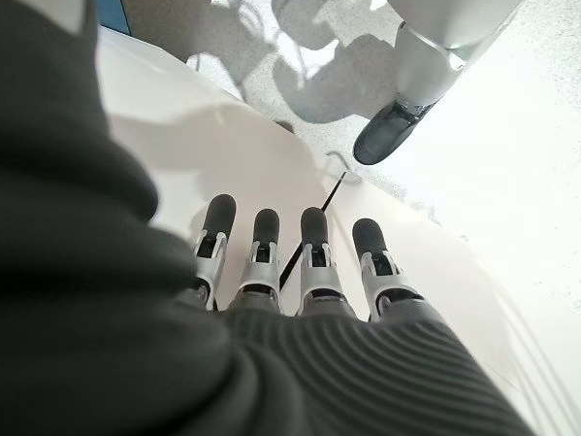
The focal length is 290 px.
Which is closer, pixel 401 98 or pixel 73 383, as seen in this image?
pixel 73 383

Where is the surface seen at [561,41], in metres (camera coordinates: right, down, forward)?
(0.380, -0.248, 0.429)

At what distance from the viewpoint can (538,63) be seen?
444 millimetres

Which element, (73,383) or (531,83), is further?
(531,83)

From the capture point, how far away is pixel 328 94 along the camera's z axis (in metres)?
0.531

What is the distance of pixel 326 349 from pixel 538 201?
0.574 metres

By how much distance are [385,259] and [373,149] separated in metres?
0.456

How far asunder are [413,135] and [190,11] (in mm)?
480

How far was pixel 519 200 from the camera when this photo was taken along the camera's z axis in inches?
19.50

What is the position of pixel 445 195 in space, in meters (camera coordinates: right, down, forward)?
(0.265, -0.038, 0.523)

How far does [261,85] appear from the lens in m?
0.557

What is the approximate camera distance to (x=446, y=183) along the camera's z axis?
0.518 m

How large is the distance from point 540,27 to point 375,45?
22.3 centimetres

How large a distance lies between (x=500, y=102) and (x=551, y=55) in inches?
3.28

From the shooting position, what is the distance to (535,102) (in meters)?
0.457

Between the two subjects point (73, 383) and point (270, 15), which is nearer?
point (73, 383)

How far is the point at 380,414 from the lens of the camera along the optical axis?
0.177 feet

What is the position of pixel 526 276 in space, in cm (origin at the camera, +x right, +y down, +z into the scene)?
(39.6, 9.9, 51.8)

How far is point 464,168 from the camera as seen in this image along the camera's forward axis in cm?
50.6

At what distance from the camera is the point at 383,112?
1.689 ft

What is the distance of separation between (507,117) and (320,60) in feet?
1.013
